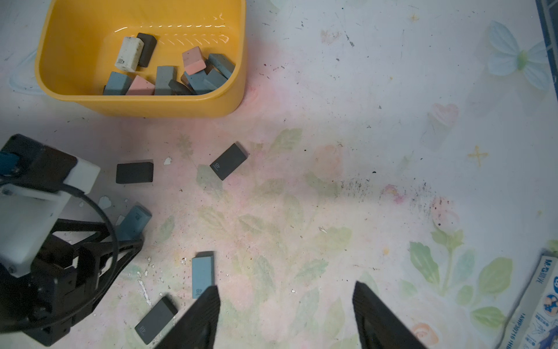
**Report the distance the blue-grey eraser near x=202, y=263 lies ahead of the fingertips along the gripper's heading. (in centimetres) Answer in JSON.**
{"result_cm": 11.2}

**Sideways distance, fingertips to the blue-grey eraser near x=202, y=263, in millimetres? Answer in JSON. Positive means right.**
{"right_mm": -99}

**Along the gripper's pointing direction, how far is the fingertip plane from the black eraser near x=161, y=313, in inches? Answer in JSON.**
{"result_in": 3.2}

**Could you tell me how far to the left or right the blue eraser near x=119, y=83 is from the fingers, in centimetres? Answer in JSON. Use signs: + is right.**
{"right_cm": -22.6}

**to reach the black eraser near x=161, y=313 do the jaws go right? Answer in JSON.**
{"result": false}

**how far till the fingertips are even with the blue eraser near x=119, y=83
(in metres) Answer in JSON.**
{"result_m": 0.233}

